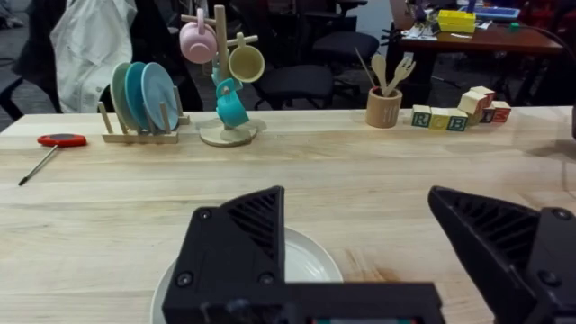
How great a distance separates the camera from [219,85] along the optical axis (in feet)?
1.775

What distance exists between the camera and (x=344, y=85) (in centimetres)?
269.2

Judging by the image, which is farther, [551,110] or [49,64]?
[49,64]

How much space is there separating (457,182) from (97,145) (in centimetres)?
58.0

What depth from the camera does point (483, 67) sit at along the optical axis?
10.143ft

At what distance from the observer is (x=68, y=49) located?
4.265ft

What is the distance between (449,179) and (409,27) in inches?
57.52

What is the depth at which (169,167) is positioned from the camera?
0.514 meters

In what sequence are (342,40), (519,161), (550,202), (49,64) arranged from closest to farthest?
(550,202) < (519,161) < (49,64) < (342,40)

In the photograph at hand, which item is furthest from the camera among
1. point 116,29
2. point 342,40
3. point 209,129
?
point 342,40

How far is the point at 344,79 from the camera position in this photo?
9.470 feet

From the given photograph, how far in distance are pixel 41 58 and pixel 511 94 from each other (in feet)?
9.967

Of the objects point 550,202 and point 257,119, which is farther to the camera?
point 257,119

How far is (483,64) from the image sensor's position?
315.4cm

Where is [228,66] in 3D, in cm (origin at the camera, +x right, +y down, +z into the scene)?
(-9.3, -16.1, 53.4)

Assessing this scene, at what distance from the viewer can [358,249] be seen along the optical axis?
36.1 cm

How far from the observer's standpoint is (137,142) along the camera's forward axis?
58.5 cm

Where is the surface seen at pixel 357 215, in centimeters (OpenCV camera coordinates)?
(9.0, 6.2, 40.7)

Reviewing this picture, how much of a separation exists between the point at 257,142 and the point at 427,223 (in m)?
0.309

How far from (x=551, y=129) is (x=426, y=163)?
0.280 m

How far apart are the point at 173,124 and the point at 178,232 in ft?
0.880

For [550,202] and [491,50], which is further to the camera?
[491,50]

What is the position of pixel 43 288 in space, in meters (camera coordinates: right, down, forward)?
(-0.249, 0.127, 0.337)
